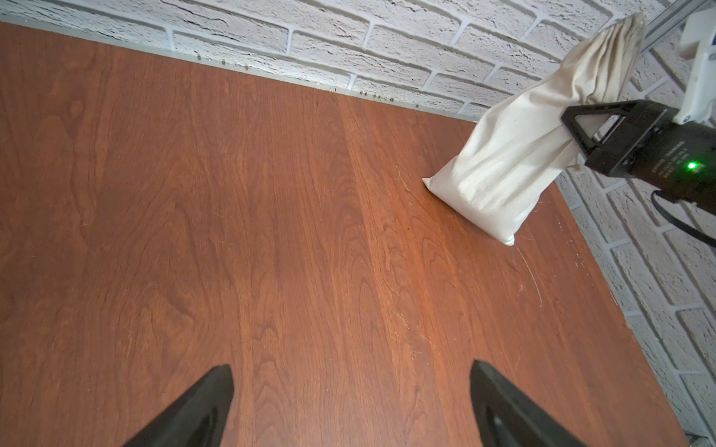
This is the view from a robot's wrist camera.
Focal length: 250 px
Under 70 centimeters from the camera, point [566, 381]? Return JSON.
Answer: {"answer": true}
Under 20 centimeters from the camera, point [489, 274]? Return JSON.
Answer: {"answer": false}
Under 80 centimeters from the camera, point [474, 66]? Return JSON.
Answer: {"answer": true}
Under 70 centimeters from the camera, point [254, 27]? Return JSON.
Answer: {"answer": true}
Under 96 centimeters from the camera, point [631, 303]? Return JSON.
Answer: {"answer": true}
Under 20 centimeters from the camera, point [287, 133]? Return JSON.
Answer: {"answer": false}
